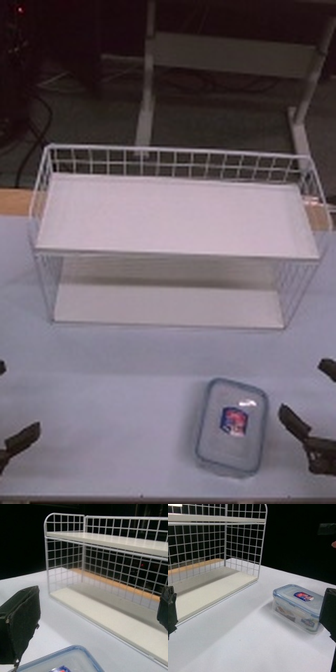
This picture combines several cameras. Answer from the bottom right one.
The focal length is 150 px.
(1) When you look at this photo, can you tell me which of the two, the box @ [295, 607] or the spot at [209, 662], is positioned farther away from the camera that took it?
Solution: the box @ [295, 607]
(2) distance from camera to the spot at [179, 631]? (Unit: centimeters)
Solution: 28 centimeters
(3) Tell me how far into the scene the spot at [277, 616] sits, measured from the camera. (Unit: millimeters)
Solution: 365 millimeters
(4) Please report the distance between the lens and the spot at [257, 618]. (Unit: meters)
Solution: 0.35 meters
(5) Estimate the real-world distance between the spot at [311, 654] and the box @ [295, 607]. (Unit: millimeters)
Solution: 93 millimeters
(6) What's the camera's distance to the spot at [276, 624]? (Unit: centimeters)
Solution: 34 centimeters
